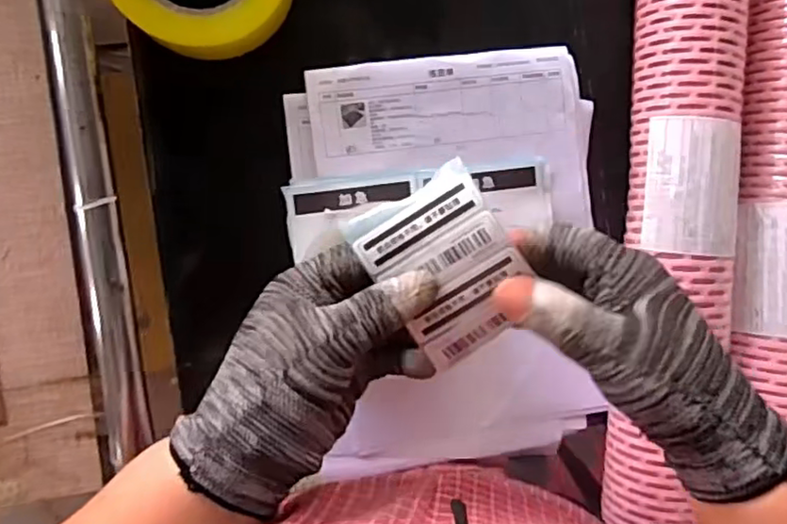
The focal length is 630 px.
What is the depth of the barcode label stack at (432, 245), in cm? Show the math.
Edges: (381, 205), (474, 352)
Actual size ≈ 8.9 cm
Size in pixels = √((474 − 381)² + (352 − 205)²) = 174 px
Depth = focal length × actual size / size in pixels = 630 × 8.9 / 174 = 32.2 cm
